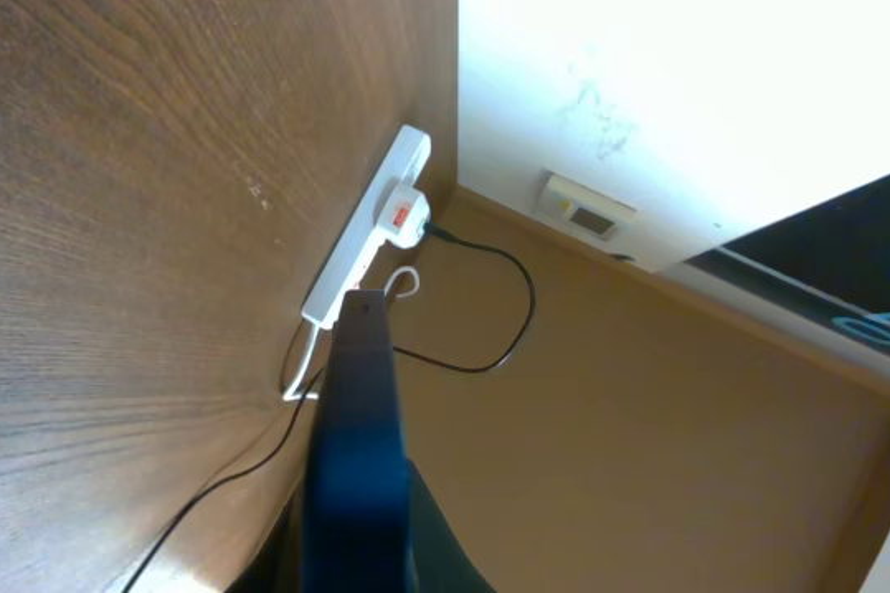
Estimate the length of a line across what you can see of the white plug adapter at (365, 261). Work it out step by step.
True span ≈ 20.0 cm
Edges: (327, 329), (430, 149)
Span in the image = √((430 - 327)² + (329 - 149)²) = 207 px
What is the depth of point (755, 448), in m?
0.826
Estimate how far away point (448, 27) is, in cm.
47.6
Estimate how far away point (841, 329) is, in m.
0.805
